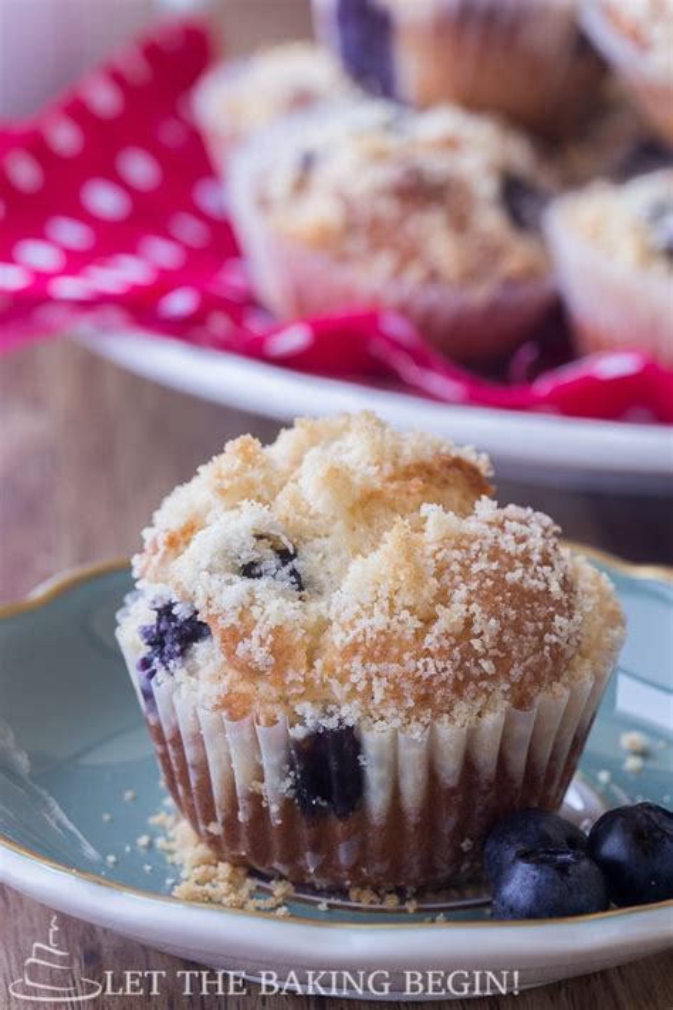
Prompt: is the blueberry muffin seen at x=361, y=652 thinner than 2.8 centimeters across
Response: No

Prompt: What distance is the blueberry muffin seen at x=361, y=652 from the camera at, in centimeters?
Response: 30.1 centimeters, roughly.

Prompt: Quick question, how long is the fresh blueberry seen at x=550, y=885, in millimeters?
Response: around 15 millimeters

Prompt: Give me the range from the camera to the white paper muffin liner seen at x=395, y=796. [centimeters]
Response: About 31.3 centimeters.

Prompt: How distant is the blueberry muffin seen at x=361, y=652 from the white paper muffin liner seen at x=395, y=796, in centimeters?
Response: 2.5 centimeters

